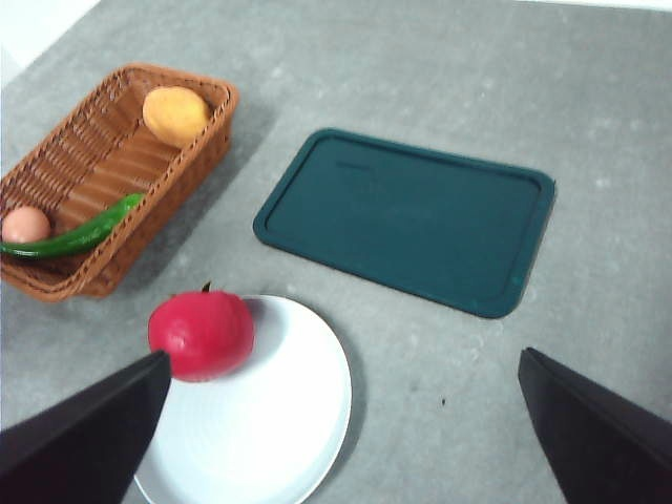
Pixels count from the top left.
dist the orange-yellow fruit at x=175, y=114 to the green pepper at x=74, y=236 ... 0.162m.
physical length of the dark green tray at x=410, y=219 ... 0.268m.
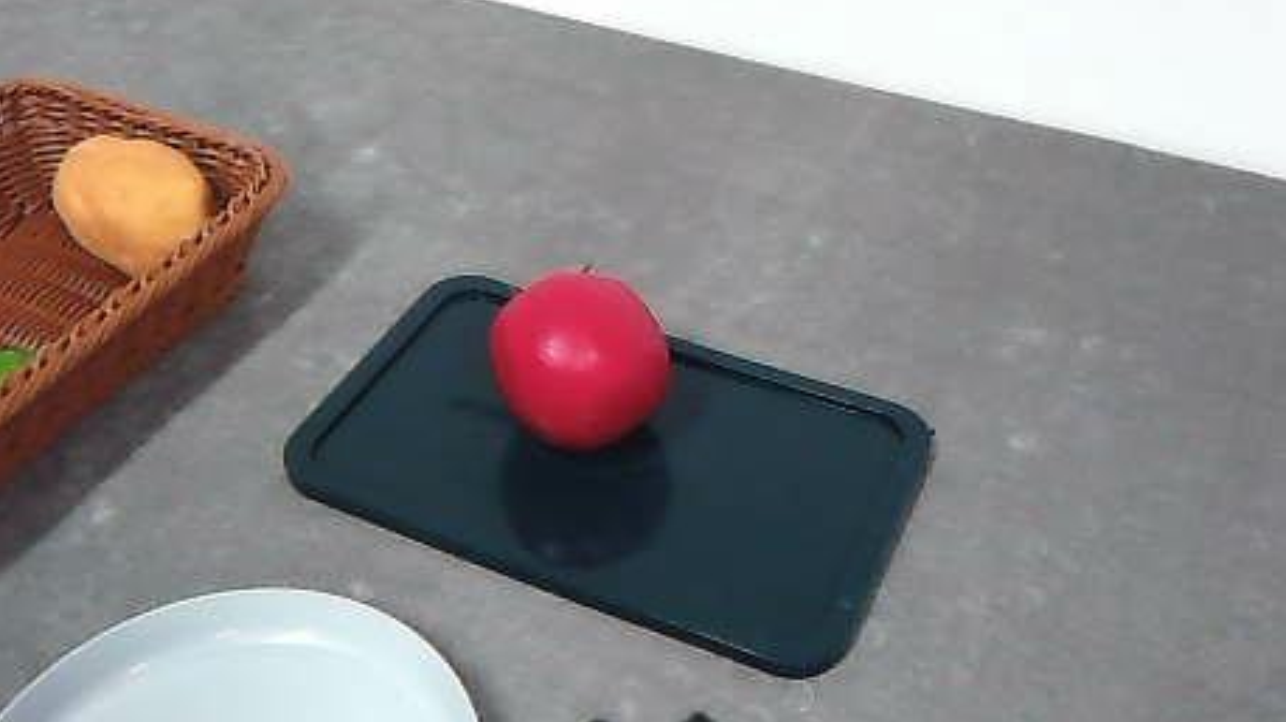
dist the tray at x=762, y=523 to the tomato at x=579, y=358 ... 0.107m.
